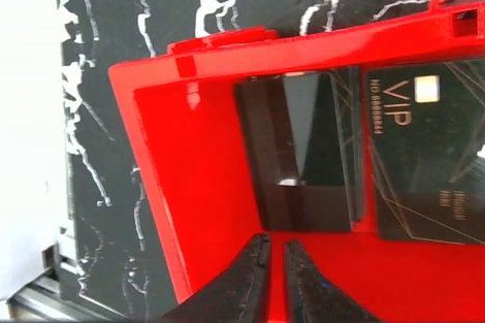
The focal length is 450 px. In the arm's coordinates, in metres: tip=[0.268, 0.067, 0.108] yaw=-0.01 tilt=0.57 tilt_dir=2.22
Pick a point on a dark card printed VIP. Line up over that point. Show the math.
Dark card printed VIP: pixel (455, 110)
Spot straight below the gripper: (341, 159)
Offset right in the picture ≈ 0.050 m
Offset up in the picture ≈ 0.031 m
Picture right, in the arm's axes = (cos(yaw), sin(yaw)) = (cos(-0.01), sin(-0.01)) = (1.000, -0.010)
Picture up, in the arm's axes = (-sin(yaw), cos(yaw)) = (0.010, 1.000)
Move = offset right * picture right + offset up * picture up = 0.050 * (1.000, -0.010) + 0.031 * (0.010, 1.000) = (0.050, 0.030) m
Goal = tip + move = (0.268, 0.067) + (0.050, 0.030) = (0.318, 0.097) m
Length of the move = sqrt(0.050^2 + 0.030^2) = 0.058 m
Already lined up (within 0.02 m)? 0.058 >= 0.02, so no
